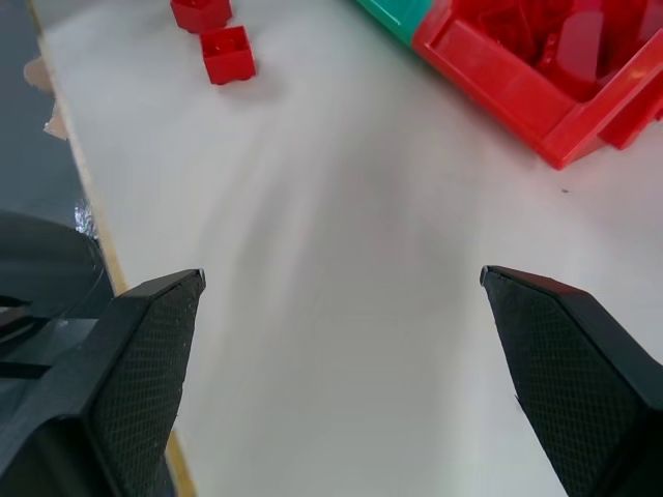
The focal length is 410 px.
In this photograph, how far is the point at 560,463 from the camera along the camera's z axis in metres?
0.07

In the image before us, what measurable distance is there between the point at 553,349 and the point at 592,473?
0.02 m

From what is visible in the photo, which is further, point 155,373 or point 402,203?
point 402,203

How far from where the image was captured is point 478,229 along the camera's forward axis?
0.21 m

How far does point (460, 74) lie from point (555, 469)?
200 millimetres

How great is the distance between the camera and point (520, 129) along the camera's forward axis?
0.657ft

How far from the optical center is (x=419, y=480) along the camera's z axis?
149 mm

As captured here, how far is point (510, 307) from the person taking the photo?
9.0cm

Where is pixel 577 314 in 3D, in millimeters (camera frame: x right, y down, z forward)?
(43, 11, 70)

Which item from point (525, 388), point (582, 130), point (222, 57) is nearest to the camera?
point (525, 388)

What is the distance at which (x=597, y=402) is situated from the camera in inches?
2.45

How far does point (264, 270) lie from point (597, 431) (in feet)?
0.52

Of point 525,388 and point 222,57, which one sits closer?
point 525,388

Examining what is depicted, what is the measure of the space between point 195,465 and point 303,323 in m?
0.07

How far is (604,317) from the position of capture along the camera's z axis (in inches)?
2.73

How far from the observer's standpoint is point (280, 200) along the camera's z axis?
0.743ft

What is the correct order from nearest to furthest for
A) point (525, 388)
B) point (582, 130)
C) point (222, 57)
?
point (525, 388) < point (582, 130) < point (222, 57)

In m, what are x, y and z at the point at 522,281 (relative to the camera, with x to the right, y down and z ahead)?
(0.042, 0.007, 0.086)

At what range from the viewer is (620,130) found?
20.0 centimetres

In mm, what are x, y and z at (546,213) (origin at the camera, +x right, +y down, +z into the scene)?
(115, -18, 212)

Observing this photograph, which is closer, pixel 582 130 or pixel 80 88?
pixel 582 130

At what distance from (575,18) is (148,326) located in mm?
254

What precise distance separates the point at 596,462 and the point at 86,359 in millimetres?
79
